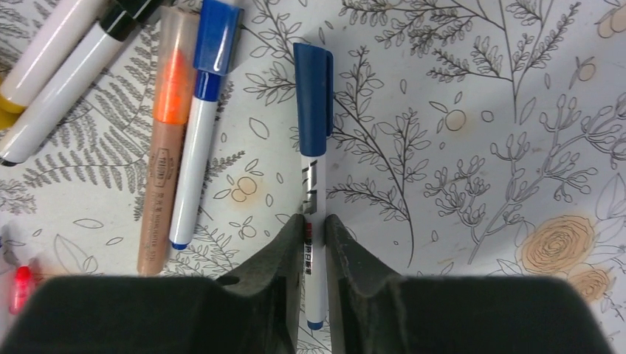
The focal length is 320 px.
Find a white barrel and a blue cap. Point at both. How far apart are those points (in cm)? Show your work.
White barrel: pixel (70, 20), depth ≈ 10.3 cm
Blue cap: pixel (314, 58), depth ≈ 11.1 cm
Gap across the image ≈ 8.0 cm
Depth gap = 11.1 - 10.3 = 0.8 cm
Distance = √(gap across the image² + depth gap²) = √(8.0² + 0.8²) = 8.0 cm
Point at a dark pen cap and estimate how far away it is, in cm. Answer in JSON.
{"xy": [136, 18], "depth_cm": 10.2}
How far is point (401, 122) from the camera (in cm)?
13.3
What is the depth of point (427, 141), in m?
0.138
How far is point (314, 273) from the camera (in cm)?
15.4
